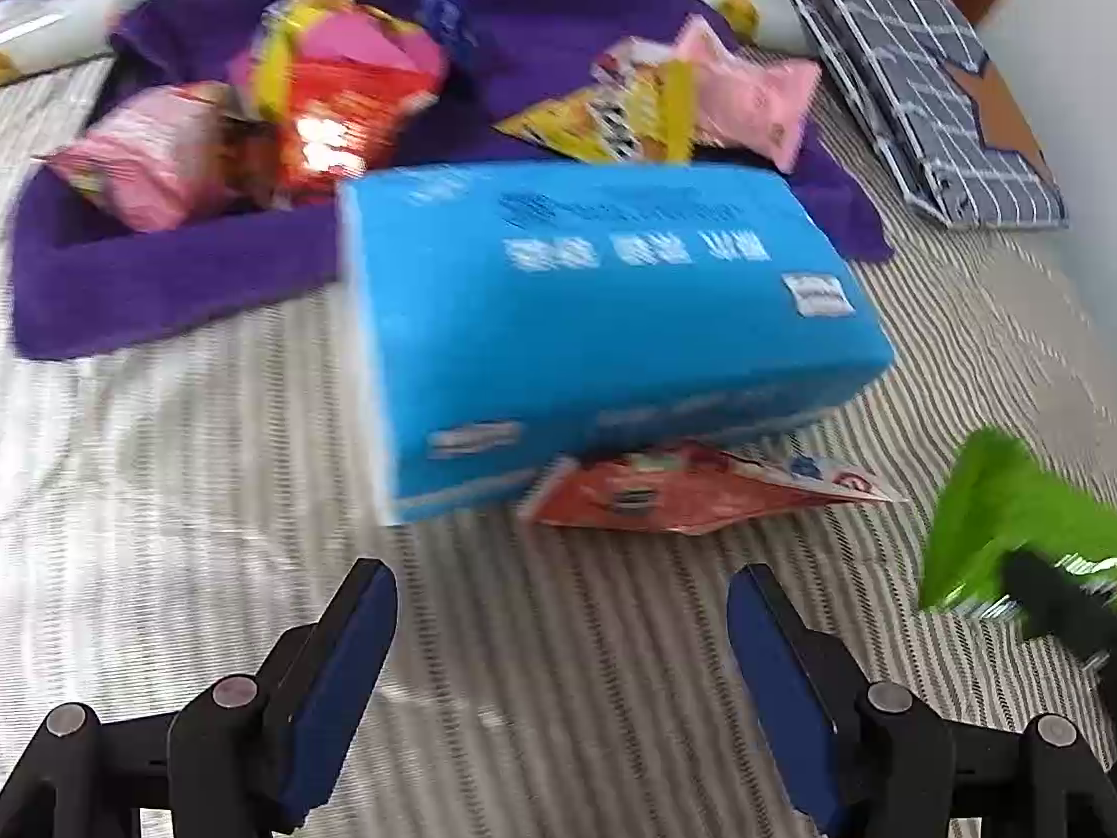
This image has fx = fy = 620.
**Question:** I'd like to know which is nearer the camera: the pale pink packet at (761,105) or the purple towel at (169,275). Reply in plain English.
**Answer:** The pale pink packet at (761,105) and the purple towel at (169,275) differ in depth, and the closer of them is the purple towel.

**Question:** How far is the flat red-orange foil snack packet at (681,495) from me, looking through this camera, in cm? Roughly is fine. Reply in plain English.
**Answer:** From the viewpoint of this photo, the flat red-orange foil snack packet at (681,495) is 17 cm away.

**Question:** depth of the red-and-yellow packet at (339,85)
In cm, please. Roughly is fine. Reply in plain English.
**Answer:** In this image, the depth of the red-and-yellow packet at (339,85) is roughly 18 cm.

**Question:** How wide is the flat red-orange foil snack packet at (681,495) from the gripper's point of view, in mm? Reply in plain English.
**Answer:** To fit around the flat red-orange foil snack packet at (681,495), the fingers should spread 26 mm.

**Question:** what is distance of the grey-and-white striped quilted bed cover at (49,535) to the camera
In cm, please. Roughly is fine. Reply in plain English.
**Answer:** The camera sees the grey-and-white striped quilted bed cover at (49,535) at a depth of 14 cm.

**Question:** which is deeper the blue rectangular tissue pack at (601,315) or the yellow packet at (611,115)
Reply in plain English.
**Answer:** Given the blue rectangular tissue pack at (601,315) and the yellow packet at (611,115), the farther one from the lens is the yellow packet.

